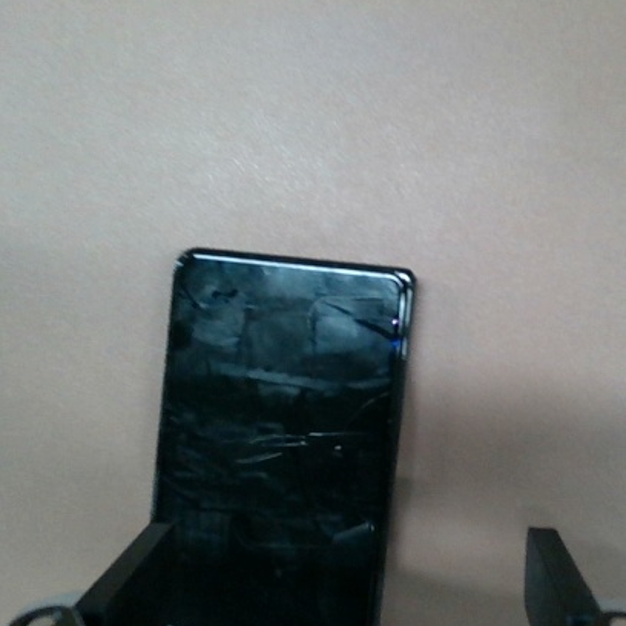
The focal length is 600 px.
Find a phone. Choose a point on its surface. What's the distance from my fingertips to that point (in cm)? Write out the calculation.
Where the fingertips would meet: pixel (357, 542), depth ≈ 16.4 cm
Phone: pixel (281, 401), depth ≈ 18.2 cm
Forward = object depth − fingertip depth = 18.2 − 16.4 = 1.8 cm
Right of the fingertips ≈ -2.4 cm
Down from the fingertips ≈ -3.7 cm
Total distance = √(forward² + right² + down²) = √(1.8² + (-2.4)² + (-3.7)²) = 4.8 cm
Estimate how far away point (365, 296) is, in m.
0.178
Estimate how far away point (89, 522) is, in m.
0.191
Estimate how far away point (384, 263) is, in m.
0.185
